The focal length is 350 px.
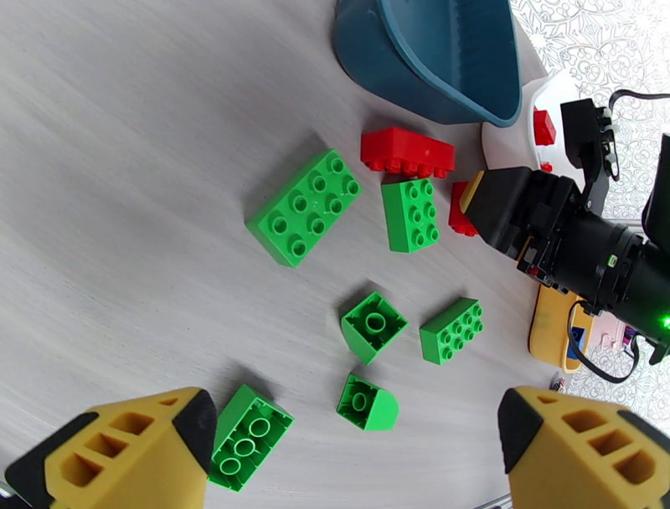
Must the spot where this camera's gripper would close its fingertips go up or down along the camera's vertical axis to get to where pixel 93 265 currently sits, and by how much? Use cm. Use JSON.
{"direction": "up", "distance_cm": 3.9}

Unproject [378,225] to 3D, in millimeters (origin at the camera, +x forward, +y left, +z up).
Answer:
(246, -23, 15)

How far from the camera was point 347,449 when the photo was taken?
24.0cm

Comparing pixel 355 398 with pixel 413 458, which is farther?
pixel 413 458

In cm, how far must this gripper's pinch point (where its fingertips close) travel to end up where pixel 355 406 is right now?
14.8

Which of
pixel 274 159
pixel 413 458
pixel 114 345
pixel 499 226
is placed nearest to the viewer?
pixel 114 345

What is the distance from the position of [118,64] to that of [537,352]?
531 mm

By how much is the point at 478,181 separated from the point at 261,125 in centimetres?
15.9

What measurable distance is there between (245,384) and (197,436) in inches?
4.23

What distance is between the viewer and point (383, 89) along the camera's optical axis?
8.31 inches

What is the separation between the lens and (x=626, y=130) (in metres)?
0.513

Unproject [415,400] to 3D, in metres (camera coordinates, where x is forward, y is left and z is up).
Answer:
(0.286, -0.062, -0.136)

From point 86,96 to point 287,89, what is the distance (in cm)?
12.0

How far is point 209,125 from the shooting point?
16.9cm

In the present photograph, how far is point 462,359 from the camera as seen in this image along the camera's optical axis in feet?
1.073

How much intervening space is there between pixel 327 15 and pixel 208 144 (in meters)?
0.131

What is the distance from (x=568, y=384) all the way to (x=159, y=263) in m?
0.869

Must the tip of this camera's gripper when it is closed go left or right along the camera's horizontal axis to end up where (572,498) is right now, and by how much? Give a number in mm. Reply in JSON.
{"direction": "right", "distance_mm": 46}

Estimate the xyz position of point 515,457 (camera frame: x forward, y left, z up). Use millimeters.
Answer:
(77, -48, -60)

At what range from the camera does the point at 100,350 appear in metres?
0.136

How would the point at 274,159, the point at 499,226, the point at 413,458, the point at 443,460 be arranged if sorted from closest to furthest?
the point at 274,159 < the point at 499,226 < the point at 413,458 < the point at 443,460

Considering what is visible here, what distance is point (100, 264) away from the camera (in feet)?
0.450

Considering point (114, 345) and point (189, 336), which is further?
point (189, 336)

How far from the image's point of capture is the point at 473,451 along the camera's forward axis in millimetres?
373

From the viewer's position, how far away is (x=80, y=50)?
115 millimetres

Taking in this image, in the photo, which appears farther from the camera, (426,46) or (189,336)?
(426,46)

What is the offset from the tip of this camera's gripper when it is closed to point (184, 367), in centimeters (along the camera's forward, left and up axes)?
(7.6, 8.8, -1.6)
